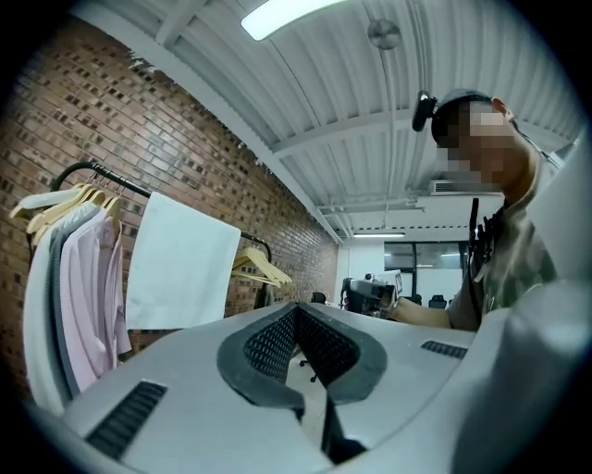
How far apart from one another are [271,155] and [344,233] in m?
3.265

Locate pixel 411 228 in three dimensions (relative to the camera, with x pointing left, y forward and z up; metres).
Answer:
(-3.323, 3.283, 0.212)

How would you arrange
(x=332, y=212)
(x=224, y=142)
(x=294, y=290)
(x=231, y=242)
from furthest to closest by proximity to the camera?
(x=332, y=212)
(x=294, y=290)
(x=224, y=142)
(x=231, y=242)

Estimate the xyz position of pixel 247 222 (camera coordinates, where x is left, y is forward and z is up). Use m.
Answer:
(0.422, 1.224, 0.118)

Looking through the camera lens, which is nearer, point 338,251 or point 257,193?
point 257,193

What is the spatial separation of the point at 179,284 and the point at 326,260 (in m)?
3.071

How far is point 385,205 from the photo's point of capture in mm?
2277

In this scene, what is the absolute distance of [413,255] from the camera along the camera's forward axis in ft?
10.590

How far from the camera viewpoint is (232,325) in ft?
0.231

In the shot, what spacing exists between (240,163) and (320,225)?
207.3cm

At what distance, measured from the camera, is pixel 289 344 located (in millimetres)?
90

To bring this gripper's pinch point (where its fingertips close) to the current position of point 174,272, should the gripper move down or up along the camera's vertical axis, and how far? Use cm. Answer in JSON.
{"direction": "down", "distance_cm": 7.9}

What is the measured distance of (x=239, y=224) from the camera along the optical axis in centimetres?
114.6

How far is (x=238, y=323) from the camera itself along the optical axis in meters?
0.073

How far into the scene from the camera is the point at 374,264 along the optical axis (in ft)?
11.510

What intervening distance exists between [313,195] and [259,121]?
5.313 ft

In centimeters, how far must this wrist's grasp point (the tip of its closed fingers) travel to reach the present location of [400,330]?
7.4

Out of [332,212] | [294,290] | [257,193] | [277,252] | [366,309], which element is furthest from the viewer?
[332,212]

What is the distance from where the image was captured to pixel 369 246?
12.132 ft

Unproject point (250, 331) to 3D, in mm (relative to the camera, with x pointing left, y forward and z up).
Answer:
(24, 65, -52)

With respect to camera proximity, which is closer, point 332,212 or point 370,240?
point 332,212

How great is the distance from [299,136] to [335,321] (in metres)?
1.820

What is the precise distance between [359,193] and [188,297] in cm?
270.3

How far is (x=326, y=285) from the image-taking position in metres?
3.178

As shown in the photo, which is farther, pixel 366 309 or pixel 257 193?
pixel 257 193

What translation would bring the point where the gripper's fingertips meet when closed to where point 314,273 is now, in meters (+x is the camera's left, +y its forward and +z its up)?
(-0.364, 2.428, -0.656)

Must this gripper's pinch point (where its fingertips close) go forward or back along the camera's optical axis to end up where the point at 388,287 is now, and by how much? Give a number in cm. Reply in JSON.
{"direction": "forward", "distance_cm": 15.8}
